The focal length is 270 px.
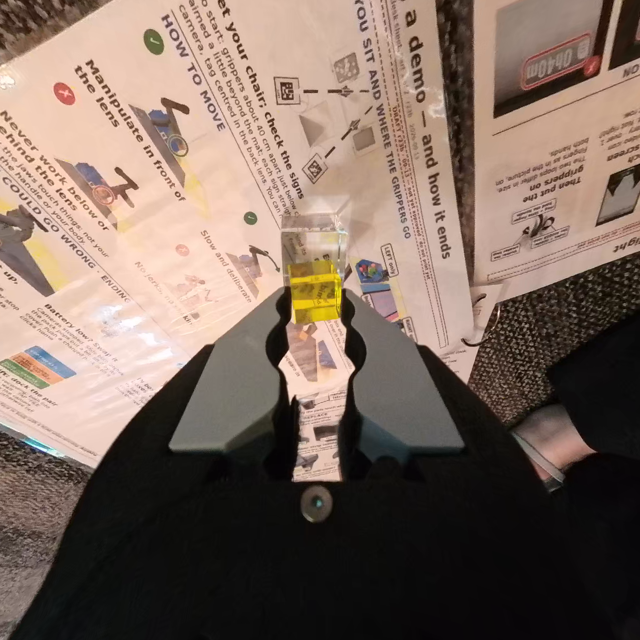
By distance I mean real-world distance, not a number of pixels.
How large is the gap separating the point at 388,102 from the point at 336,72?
0.033 m

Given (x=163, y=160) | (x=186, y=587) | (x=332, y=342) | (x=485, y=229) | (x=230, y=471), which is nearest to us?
(x=186, y=587)

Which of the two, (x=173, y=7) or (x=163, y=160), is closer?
(x=173, y=7)

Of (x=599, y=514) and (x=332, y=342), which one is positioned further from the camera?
(x=599, y=514)

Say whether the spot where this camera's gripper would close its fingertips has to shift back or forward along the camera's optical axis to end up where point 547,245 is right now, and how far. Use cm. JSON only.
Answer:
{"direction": "forward", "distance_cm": 6.2}

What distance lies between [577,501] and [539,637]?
16.79 inches

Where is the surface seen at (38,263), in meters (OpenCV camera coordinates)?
(-0.185, -0.037, 0.177)

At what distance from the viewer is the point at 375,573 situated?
0.042 meters

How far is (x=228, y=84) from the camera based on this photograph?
5.46 inches

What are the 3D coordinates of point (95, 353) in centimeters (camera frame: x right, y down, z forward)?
(-18.7, 2.8, 22.3)

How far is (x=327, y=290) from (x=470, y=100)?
0.140 m

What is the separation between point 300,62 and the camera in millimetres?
137

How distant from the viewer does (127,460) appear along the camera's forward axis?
0.060 meters

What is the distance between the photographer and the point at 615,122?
0.169 meters

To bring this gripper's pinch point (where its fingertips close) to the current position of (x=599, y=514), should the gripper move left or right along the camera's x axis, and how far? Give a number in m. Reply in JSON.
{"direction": "right", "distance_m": 0.309}

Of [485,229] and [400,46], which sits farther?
[485,229]

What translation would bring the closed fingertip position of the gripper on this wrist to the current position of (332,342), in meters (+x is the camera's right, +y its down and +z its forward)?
(0.011, 0.036, 0.095)

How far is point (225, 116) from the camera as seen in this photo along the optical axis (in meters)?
0.146

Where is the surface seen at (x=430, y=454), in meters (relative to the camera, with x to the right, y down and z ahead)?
(0.026, 0.031, 0.063)

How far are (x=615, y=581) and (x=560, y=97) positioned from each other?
1.433 ft

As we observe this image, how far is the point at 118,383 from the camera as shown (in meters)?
0.244

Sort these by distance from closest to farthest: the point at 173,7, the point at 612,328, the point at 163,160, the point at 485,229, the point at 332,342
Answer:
the point at 173,7
the point at 163,160
the point at 485,229
the point at 332,342
the point at 612,328

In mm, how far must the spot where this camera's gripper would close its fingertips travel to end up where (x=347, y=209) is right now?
69

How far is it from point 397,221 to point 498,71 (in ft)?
0.297

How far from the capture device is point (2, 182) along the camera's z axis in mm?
150

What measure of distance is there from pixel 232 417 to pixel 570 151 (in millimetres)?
255

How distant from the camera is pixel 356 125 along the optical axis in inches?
6.13
